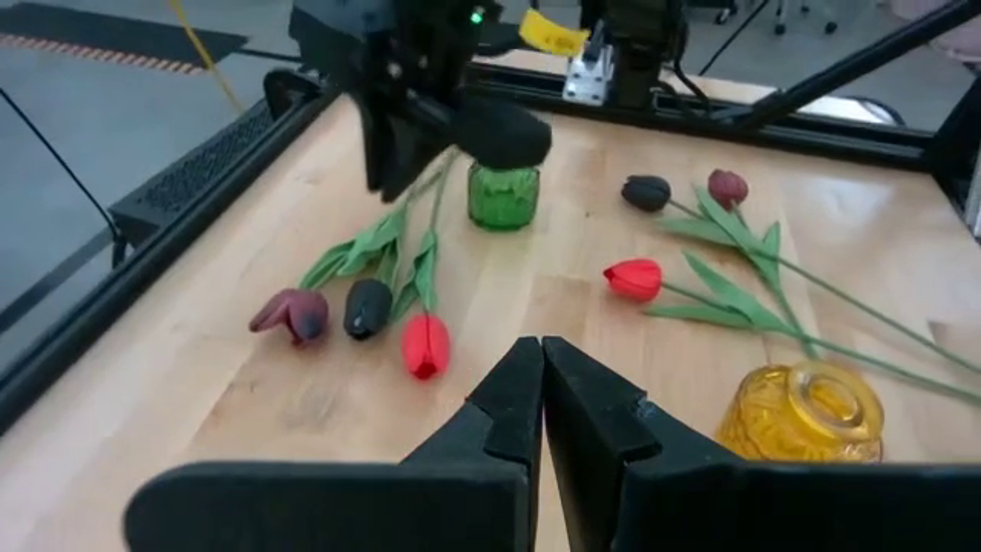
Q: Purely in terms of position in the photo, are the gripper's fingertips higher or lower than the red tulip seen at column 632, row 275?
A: Lower
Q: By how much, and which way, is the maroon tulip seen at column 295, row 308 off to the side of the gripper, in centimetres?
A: 15.5cm to the left
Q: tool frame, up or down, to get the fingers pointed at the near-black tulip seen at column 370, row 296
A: Down
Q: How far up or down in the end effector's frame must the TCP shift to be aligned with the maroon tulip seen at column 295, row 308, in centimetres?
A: 8.6cm down
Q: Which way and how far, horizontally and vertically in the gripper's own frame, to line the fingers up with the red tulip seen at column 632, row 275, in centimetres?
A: 10.0cm to the right / 7.7cm down
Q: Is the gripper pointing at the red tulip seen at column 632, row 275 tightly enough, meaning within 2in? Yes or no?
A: No
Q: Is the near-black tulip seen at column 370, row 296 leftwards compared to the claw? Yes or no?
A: Yes
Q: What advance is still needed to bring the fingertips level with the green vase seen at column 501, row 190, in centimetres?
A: 34.9cm
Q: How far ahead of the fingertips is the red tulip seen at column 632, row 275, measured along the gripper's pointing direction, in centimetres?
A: 28.4cm
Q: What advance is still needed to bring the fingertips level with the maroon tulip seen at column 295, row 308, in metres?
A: 0.233m
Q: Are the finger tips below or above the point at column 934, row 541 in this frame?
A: Above
